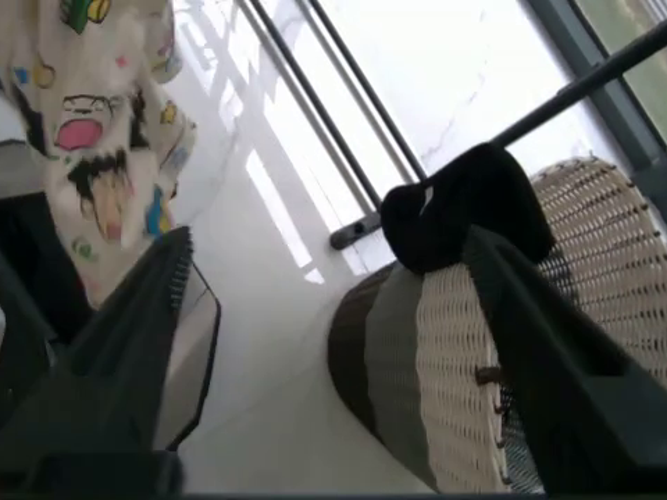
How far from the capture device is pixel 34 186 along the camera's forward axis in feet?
1.734

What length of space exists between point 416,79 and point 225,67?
468 mm

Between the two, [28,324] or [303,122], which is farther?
[303,122]

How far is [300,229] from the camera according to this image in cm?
93.7

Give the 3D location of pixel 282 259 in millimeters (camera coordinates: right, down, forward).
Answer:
(-106, 18, 909)

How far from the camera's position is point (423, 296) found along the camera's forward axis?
643 millimetres

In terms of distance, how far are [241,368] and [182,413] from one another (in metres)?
0.278

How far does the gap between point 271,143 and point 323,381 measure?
50.4 centimetres

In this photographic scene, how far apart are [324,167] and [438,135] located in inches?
12.32

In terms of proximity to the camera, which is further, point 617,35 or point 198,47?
point 617,35

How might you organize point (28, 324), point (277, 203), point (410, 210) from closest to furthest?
point (28, 324)
point (410, 210)
point (277, 203)

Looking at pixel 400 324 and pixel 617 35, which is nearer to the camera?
pixel 400 324

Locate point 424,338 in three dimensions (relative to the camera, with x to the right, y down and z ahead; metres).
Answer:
(0.120, 0.118, 0.619)

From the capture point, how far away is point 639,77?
1303 mm

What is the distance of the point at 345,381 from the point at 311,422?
0.376 feet

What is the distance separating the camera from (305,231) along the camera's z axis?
941 mm

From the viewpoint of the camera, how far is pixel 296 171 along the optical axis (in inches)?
37.89

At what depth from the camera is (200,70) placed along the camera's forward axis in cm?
93.1

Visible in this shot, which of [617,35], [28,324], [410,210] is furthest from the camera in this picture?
[617,35]

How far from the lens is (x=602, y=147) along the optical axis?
4.270 ft

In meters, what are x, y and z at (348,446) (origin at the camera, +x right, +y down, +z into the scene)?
(0.026, 0.384, 0.883)

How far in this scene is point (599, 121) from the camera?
1.313 metres

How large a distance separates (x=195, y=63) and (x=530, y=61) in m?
0.894
